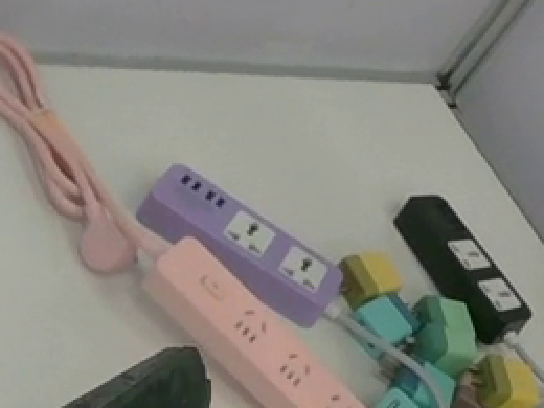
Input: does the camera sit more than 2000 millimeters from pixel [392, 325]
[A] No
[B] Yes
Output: [A]
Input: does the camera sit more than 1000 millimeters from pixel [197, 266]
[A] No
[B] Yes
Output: [A]
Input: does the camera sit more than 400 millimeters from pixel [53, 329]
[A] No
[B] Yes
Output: [B]
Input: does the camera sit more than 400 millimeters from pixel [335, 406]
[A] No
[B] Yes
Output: [B]
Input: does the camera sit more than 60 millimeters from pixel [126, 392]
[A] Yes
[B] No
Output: [A]
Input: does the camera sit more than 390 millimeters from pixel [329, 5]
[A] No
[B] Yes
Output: [B]
